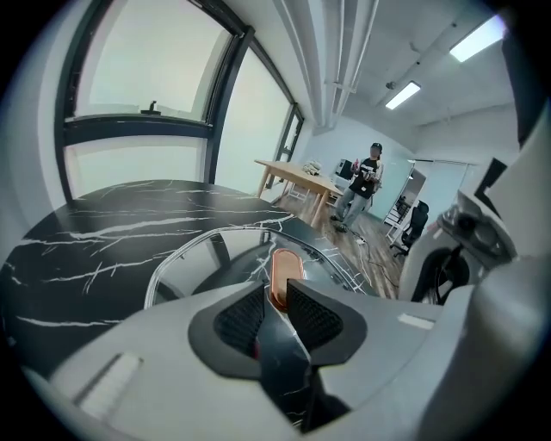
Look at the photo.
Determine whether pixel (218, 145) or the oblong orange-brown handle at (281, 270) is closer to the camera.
The oblong orange-brown handle at (281, 270).
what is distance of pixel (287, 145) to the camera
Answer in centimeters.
268 cm.
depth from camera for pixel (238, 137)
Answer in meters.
1.16 m.
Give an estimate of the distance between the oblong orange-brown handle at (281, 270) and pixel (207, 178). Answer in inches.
42 in.
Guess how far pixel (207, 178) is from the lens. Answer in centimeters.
97 cm.
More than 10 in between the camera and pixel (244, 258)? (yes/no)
No.
